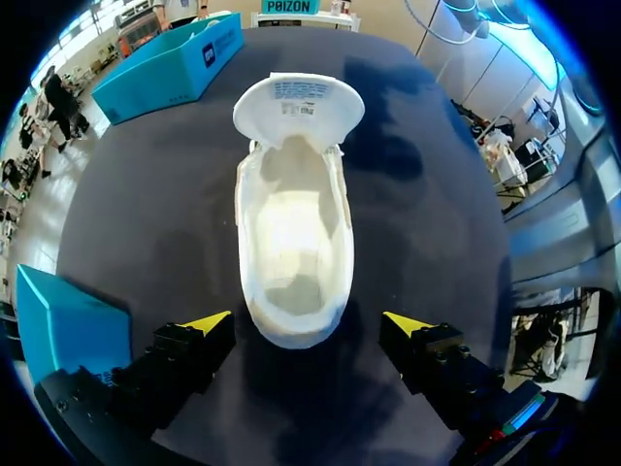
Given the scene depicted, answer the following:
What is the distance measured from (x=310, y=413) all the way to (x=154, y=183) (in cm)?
38.6

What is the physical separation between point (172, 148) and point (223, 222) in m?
0.19

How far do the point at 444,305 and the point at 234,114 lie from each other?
308 mm

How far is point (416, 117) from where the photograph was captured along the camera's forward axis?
332 mm

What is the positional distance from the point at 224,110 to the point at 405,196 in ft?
1.12

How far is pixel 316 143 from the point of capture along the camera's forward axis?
0.17 meters

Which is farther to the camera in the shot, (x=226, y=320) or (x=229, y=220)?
(x=229, y=220)

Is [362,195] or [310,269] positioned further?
[362,195]

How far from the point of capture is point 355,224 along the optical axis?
0.812ft

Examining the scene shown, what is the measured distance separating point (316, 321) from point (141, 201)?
12.31 inches

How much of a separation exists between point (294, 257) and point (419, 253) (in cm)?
16.3

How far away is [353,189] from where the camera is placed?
0.26 meters

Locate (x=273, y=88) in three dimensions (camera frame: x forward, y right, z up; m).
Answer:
(0.091, -0.020, 0.083)

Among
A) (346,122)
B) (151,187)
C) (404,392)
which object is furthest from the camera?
(151,187)

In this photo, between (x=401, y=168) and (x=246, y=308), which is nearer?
(x=246, y=308)

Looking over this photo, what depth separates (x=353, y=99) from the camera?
95mm

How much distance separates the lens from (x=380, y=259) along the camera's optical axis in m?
0.24

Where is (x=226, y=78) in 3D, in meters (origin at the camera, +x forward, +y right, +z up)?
(0.338, -0.189, 0.368)

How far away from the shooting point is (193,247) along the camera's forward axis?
8.85 inches

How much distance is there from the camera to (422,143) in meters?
0.31

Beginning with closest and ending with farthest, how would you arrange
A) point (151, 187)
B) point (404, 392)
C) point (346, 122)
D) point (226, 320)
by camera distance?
point (226, 320)
point (346, 122)
point (404, 392)
point (151, 187)

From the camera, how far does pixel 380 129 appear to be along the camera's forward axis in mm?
305

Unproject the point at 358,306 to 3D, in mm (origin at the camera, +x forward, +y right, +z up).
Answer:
(219, 56, -78)
